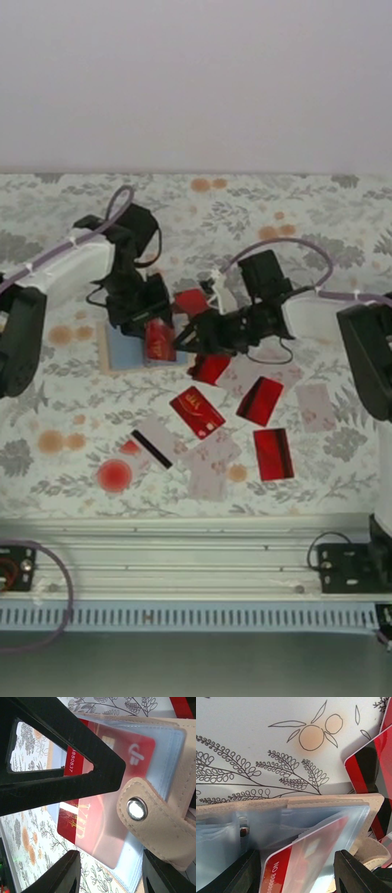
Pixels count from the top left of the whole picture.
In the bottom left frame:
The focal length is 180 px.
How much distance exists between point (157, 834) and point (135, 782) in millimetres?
26

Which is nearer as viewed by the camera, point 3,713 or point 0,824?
point 3,713

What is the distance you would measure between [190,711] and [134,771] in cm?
3.6

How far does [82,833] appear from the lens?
12.5 cm

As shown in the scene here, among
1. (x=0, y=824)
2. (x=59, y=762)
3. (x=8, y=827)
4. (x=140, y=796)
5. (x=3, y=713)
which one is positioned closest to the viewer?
(x=140, y=796)

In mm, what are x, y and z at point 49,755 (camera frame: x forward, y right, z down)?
(208, -56, -46)

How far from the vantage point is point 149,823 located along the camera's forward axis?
71mm

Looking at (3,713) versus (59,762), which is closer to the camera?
(3,713)

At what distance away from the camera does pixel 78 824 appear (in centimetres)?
12.5

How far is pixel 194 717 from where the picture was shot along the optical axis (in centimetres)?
7.2

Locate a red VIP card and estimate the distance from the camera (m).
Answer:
(79, 819), 0.124 m

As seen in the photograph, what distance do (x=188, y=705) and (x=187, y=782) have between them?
3.5 cm

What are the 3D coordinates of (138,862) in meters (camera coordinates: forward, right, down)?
(0.098, 0.023, 0.038)

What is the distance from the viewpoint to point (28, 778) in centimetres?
12.0

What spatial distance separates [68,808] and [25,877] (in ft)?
0.897

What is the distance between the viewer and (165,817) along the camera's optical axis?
0.067 m

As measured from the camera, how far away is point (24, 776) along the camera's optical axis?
11.9cm

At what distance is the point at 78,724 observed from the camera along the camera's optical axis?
71 millimetres
